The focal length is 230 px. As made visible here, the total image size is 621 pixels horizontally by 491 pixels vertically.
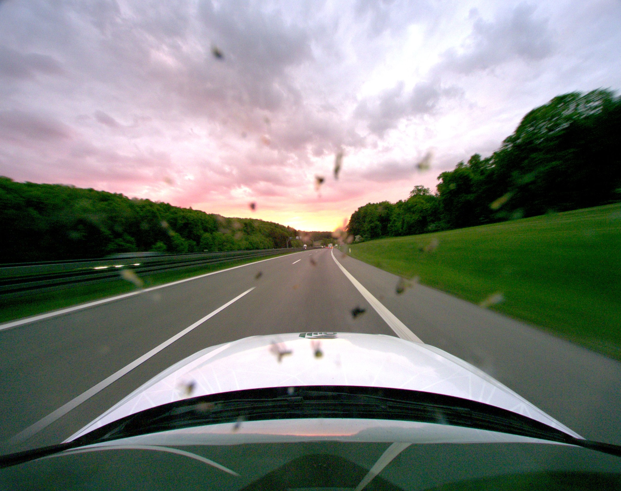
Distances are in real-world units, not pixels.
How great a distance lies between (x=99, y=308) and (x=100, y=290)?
2869 mm

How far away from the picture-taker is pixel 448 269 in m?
10.9

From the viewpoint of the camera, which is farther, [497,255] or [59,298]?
[497,255]

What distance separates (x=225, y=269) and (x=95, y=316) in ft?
35.8

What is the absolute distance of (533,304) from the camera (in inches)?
196

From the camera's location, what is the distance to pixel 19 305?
5934 millimetres

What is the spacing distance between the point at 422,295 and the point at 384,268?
7.68 metres

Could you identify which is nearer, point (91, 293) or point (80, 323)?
point (80, 323)

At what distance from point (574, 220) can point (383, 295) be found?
87.6ft

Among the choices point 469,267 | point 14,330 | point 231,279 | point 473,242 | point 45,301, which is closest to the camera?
point 14,330

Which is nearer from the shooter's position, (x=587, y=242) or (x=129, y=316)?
(x=129, y=316)

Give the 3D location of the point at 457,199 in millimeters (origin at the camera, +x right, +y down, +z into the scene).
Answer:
(45283, -14007, 73724)

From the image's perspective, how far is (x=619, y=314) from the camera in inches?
159

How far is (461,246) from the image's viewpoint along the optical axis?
1271 centimetres

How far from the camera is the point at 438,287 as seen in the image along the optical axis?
26.2 ft

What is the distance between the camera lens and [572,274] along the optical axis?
594 centimetres

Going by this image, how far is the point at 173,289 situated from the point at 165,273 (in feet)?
8.70

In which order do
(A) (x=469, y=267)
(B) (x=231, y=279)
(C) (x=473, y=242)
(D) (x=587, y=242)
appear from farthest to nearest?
1. (C) (x=473, y=242)
2. (B) (x=231, y=279)
3. (A) (x=469, y=267)
4. (D) (x=587, y=242)

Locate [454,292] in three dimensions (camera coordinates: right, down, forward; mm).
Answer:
(4302, 1473, 7144)

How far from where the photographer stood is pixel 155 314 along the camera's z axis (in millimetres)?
5388

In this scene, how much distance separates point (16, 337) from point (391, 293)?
27.3ft

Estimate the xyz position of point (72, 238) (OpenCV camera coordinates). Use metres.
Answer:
(-81.02, -1.89, 77.71)

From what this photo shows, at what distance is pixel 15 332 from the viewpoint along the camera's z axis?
4.32 m
